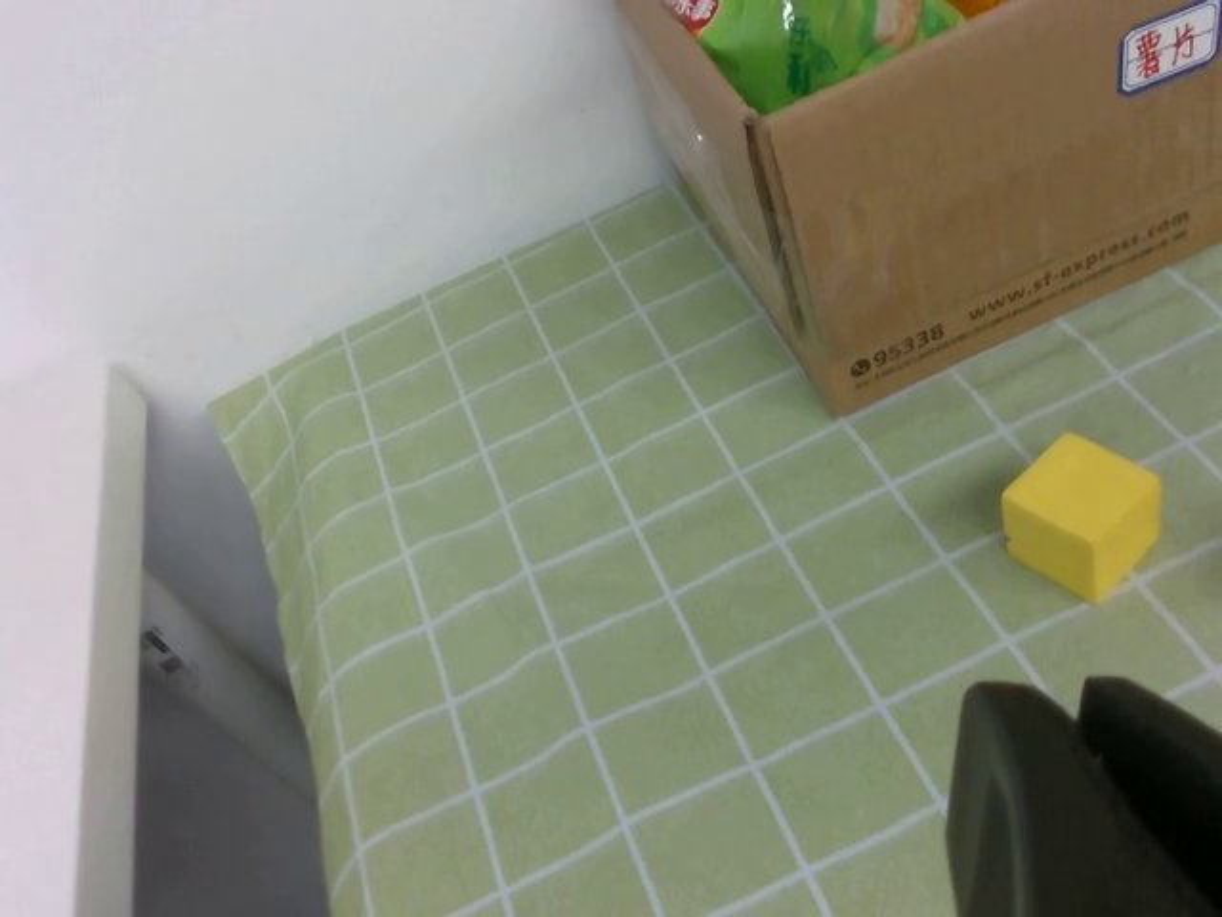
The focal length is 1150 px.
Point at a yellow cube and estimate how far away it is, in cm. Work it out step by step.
Position in the image: (1081, 514)
Edge pixels: (1018, 477), (1148, 553)
Size in the image = √((1148 − 1018)² + (553 − 477)²) = 151 px
Real size ≈ 5.3 cm
Distance = focal length × real size ÷ size in the image = 1150 × 5.3 ÷ 151 = 40.4 cm
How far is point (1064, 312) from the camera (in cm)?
48.4
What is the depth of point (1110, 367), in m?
0.462
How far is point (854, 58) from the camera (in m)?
0.384
